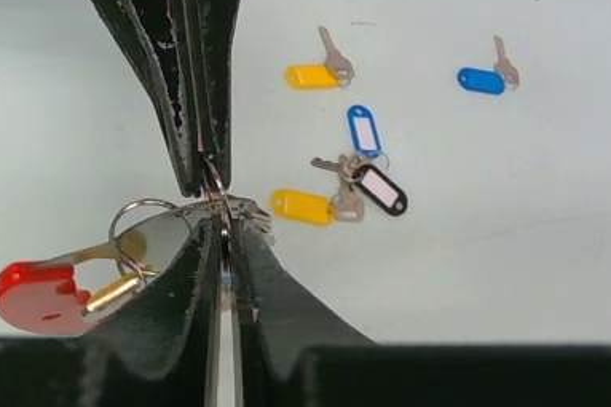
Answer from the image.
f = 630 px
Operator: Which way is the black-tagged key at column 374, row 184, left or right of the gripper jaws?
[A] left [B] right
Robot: [B] right
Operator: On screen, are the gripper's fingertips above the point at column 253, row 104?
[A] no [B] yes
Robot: [A] no
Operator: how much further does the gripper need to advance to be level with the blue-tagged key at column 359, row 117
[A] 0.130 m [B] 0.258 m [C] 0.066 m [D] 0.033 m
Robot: [B] 0.258 m
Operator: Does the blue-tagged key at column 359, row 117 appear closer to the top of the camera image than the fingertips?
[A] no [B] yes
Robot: [B] yes
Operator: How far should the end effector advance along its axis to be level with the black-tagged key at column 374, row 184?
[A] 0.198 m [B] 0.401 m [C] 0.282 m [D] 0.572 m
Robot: [A] 0.198 m
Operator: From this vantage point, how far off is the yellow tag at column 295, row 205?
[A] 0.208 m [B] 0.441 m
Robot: [B] 0.441 m
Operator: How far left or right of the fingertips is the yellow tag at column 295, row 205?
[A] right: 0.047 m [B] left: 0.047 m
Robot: [A] right: 0.047 m
